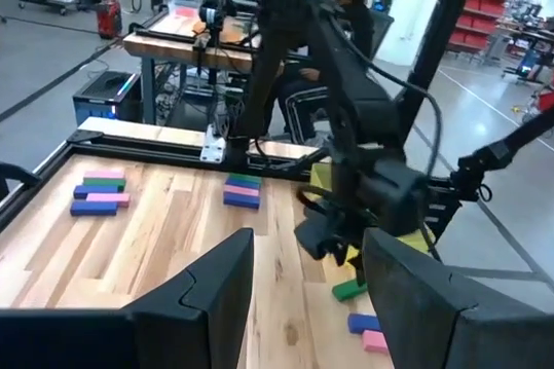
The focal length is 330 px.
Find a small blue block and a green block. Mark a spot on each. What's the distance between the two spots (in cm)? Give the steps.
Small blue block: pixel (84, 209), depth ≈ 59.4 cm
Green block: pixel (346, 290), depth ≈ 55.5 cm
Gap across the image ≈ 48.1 cm
Depth gap = 59.4 − 55.5 = 3.9 cm
Straight-line distance = √(gap across the image² + depth gap²) = √(48.1² + 3.9²) = 48.3 cm
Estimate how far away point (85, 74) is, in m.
3.163
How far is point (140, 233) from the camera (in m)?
0.585
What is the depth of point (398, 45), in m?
4.903
